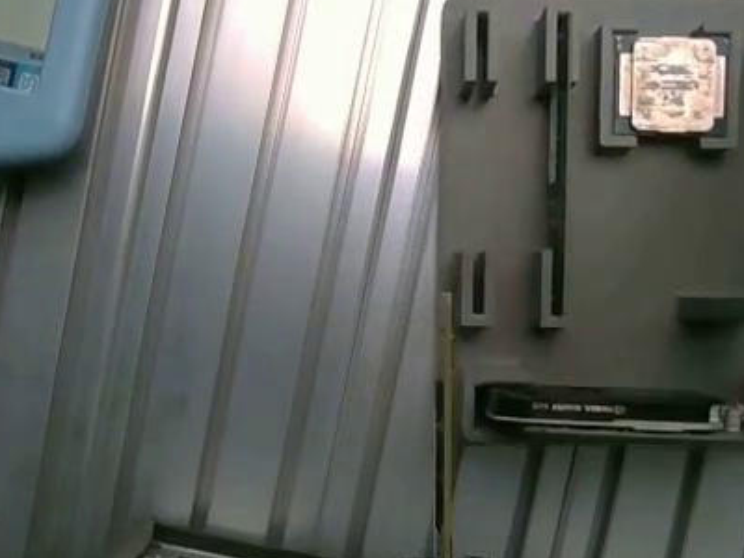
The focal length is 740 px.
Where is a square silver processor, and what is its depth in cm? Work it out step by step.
Location: (670, 75)
Opposite edges: (620, 85), (724, 85)
Size in the image = 724 − 620 = 104 px
Actual size ≈ 4.8 cm
Depth = focal length × actual size ÷ size in the image = 740 × 4.8 ÷ 104 = 34.2 cm
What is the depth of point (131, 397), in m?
0.360
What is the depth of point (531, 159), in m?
0.348
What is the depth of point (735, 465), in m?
0.368
